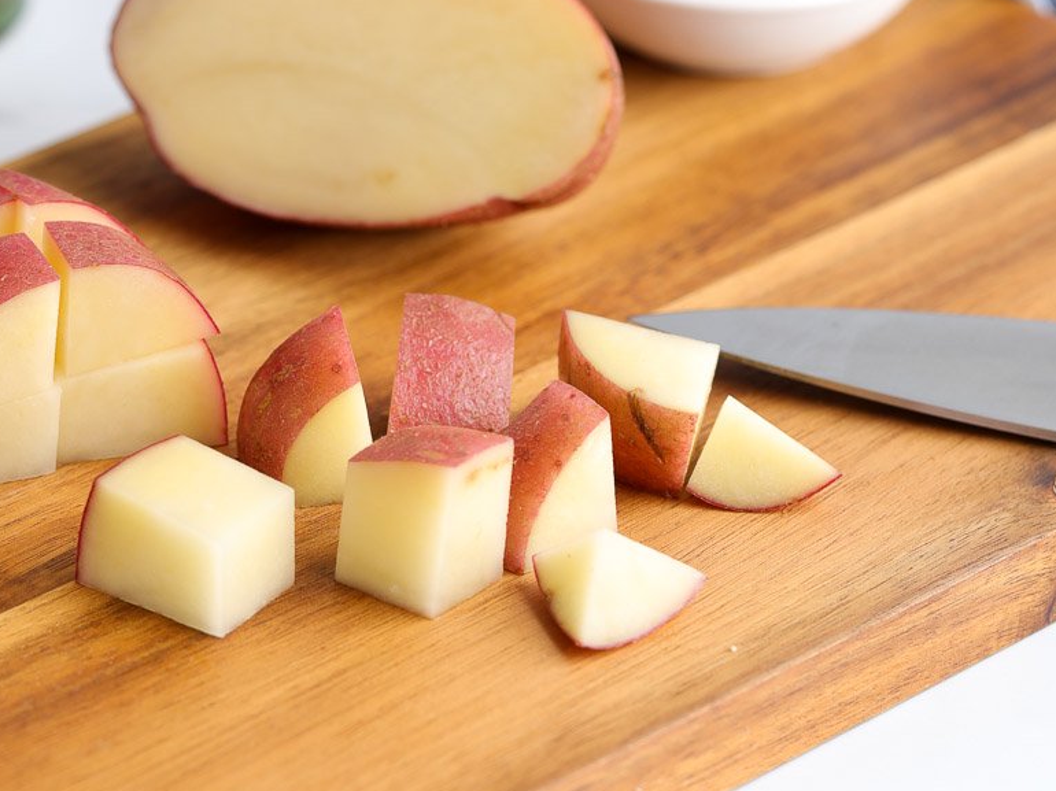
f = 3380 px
> How far away from the viewer does the cut potato half near x=365, y=70 sit? Round it. Use a full sentence.
The cut potato half near x=365, y=70 sits 56 cm from the camera.
